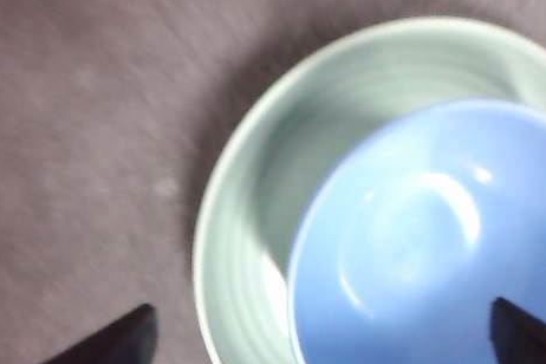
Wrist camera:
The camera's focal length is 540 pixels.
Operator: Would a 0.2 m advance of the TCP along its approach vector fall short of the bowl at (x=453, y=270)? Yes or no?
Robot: No.
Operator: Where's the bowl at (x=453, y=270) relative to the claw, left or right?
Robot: Right.
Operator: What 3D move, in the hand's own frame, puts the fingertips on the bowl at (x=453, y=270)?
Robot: Right: 0.060 m, down: 0.056 m, forward: 0.121 m.
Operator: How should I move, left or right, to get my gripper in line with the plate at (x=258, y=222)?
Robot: Left.
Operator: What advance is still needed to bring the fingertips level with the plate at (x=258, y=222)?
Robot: 0.111 m.
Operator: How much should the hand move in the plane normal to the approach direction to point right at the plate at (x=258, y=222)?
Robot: Left: 0.031 m, down: 0.027 m.
